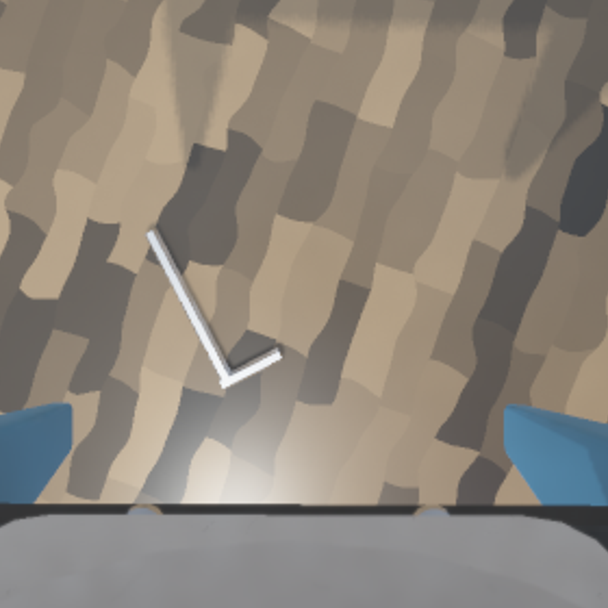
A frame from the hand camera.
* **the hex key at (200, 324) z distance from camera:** 23 centimetres
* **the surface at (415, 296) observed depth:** 23 centimetres
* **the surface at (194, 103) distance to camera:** 22 centimetres
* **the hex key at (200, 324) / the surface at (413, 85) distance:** 12 centimetres
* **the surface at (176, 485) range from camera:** 25 centimetres
